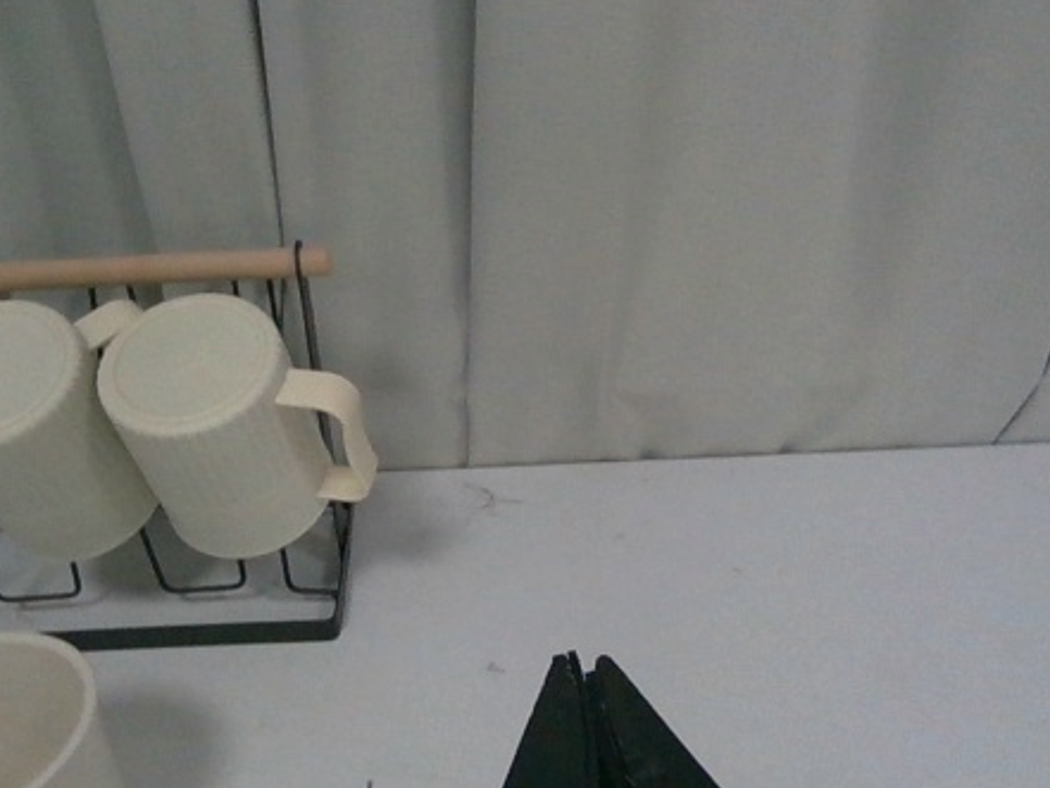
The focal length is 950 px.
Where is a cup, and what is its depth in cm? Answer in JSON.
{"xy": [210, 403], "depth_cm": 36.2}
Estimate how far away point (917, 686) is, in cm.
43.1
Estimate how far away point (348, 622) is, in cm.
47.8
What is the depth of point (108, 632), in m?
0.461
